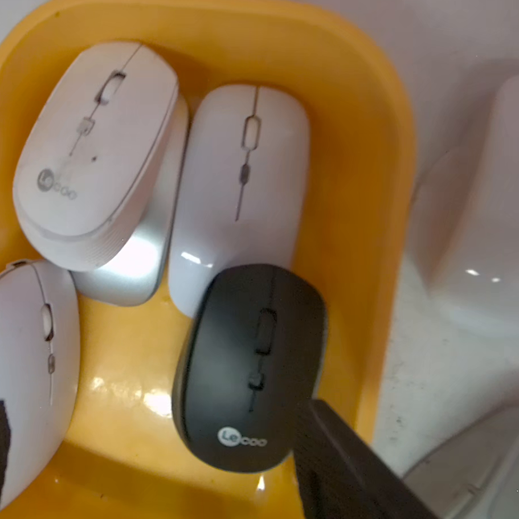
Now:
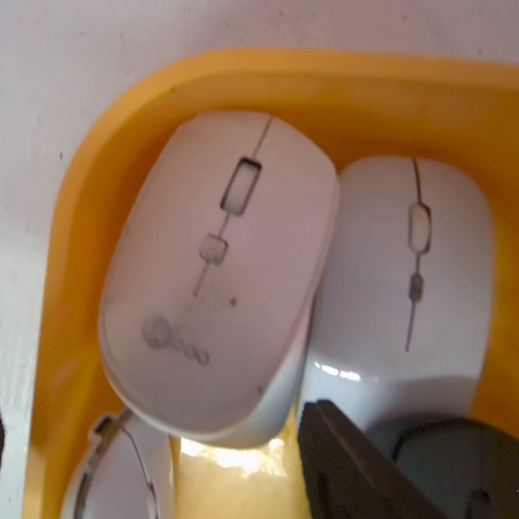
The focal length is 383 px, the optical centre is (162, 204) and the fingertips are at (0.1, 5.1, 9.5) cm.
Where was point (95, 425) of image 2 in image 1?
[11, 263]
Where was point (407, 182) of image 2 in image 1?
[247, 102]
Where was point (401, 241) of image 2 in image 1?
[237, 141]
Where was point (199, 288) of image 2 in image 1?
[73, 150]
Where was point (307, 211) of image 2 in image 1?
[152, 105]
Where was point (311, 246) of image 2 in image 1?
[151, 127]
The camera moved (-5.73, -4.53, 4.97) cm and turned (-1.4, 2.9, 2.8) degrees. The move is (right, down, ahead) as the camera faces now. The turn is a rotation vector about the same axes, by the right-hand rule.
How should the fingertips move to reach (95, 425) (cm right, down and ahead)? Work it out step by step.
In image 1: (11, 263)
Lens distortion: small
Without the rotation = (11, 263) rotated by (1.4, -2.9, -2.8) degrees = (-8, 263)
Parallax in y = 263 - 425 = -162 px
Pixels from centre = 263 - 204 = 59 px
Depth = (focal length * move down - pixels from centre * move ahead) / parallax = (383 * (-4.53) - 59 * 4.97) / (-162) = (-1734.99 - 293.23) / (-162) = -2028.22 / (-162) = 12.5 cm
Right of the camera ~ -2.2 cm
Down from the camera ~ 6.7 cm
From the fingertips = (right, down, depth) - fingertips = (-2.2, 6.7, 12.5) - (0.1, 5.1, 9.5) = (-2.3, 1.6, 3.0) cm
Would the fingertips close on that exact spot? no
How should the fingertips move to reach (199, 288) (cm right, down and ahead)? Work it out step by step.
In image 1: (73, 150)
Lens distortion: small
Without the rotation = (73, 150) rotated by (1.4, -2.9, -2.8) degrees = (49, 145)
Parallax in x = 49 - 199 = -150 px
Pixels from centre = 49 - 162 = -113 px
Depth = (focal length * move right - pixels from centre * move ahead) / parallax = (383 * (-5.73) - (-113) * 4.97) / (-150) = (-2194.59 - (-561.61)) / (-150) = -1632.98 / (-150) = 10.9 cm
Right of the camera ~ 1.1 cm
Down from the camera ~ 2.2 cm
From the fingertips = (right, down, depth) - fingertips = (1.1, 2.2, 10.9) - (0.1, 5.1, 9.5) = (1.0, -2.9, 1.4) cm
Would the fingertips close on that exact spot? no
